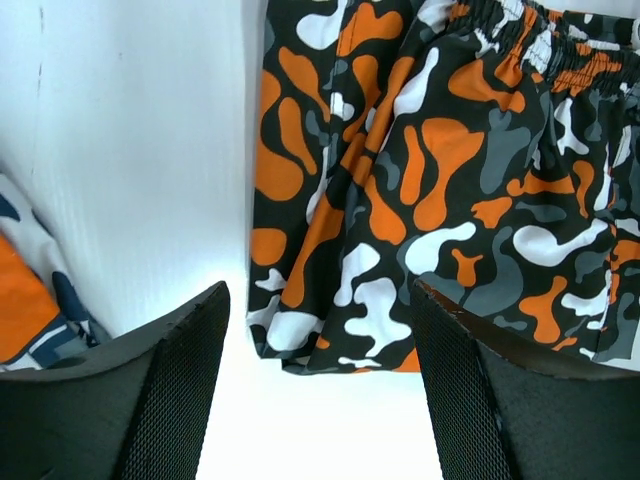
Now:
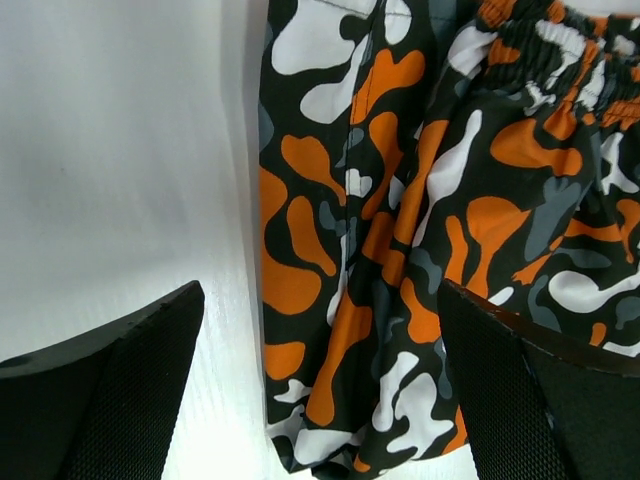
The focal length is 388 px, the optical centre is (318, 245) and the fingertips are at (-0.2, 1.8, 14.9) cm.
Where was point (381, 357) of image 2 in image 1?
[346, 245]
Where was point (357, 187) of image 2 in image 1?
[340, 110]
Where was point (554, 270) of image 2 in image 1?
[518, 224]
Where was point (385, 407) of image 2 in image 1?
[344, 283]
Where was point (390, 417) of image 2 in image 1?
[349, 294]
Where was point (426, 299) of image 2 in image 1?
[385, 194]
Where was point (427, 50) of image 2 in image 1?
[404, 12]
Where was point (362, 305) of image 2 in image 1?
[336, 207]
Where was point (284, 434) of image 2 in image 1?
[260, 324]
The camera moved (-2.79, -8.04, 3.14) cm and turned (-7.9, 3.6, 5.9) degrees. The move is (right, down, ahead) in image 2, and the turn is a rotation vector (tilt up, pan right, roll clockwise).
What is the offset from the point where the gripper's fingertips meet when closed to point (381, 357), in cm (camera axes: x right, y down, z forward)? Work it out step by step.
Match in image 1: (346, 245)
Lens distortion: small
With the camera's turn undone = (346, 245) rotated by (7.9, -3.6, -5.9) degrees = (319, 190)
Disparity in y = 190 − 357 = -167 px
Pixels from centre = 190 − 245 = -55 px
Depth = (focal length × move down − pixels from centre × move ahead) / disparity = (388 × (-8.04) − (-55) × 3.14) / (-167) = (-3119.52 − (-172.7)) / (-167) = -2946.82 / (-167) = 17.6 cm
Right of the camera = (x − centre x) × depth / focal length = (381 − 318) × 17.6 / 388 = 2.9 cm
Down from the camera = (y − centre y) × depth / focal length = (357 − 245) × 17.6 / 388 = 5.1 cm
From the fingertips = (right, down, depth) − fingertips = (2.9, 5.1, 17.6) − (-0.2, 1.8, 14.9) = (3.1, 3.3, 2.7) cm
Would closing now pinch that exact spot? no
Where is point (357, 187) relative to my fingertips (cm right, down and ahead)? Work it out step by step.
Match in image 1: (340, 110)
Lens distortion: small
With the camera's turn undone = (340, 110) rotated by (7.9, -3.6, -5.9) degrees = (298, 46)
Disparity in y = 46 − 187 = -141 px
Pixels from centre = 46 − 245 = -199 px
Depth = (focal length × move down − pixels from centre × move ahead) / disparity = (388 × (-8.04) − (-199) × 3.14) / (-141) = (-3119.52 − (-624.86)) / (-141) = -2494.66 / (-141) = 17.7 cm
Right of the camera = (x − centre x) × depth / focal length = (357 − 318) × 17.7 / 388 = 1.8 cm
Down from the camera = (y − centre y) × depth / focal length = (187 − 245) × 17.7 / 388 = -2.6 cm
From the fingertips = (right, down, depth) − fingertips = (1.8, -2.6, 17.7) − (-0.2, 1.8, 14.9) = (2.0, -4.4, 2.8) cm
Would closing now pinch that exact spot? no
